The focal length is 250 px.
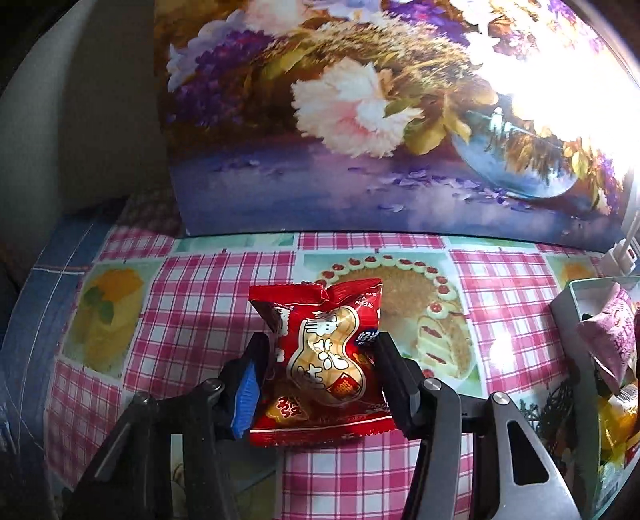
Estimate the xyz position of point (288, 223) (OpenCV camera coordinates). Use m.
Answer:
(-0.025, -0.042, 0.198)

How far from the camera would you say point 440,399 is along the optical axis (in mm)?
66

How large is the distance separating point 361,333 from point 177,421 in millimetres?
82

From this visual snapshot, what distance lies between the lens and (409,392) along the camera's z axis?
0.236 feet

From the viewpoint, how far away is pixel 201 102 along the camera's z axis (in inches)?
5.32

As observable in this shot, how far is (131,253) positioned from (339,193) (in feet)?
0.721

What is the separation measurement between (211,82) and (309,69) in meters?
0.071

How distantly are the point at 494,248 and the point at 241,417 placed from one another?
0.233 m

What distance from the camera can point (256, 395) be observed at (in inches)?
3.48

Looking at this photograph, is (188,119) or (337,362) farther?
(188,119)

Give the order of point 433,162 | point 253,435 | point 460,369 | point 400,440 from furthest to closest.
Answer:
point 433,162, point 460,369, point 400,440, point 253,435

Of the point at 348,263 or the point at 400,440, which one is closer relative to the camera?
the point at 400,440

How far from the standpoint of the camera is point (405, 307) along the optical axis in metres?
0.156

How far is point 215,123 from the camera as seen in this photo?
14.7 cm

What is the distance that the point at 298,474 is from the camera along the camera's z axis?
9.9cm

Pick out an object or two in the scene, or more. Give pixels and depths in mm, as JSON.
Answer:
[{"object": "glossy red peanut packet", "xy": [325, 355], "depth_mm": 93}]

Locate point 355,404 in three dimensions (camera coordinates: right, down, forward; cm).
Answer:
(1.5, 5.4, 9.2)

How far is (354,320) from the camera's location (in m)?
0.104
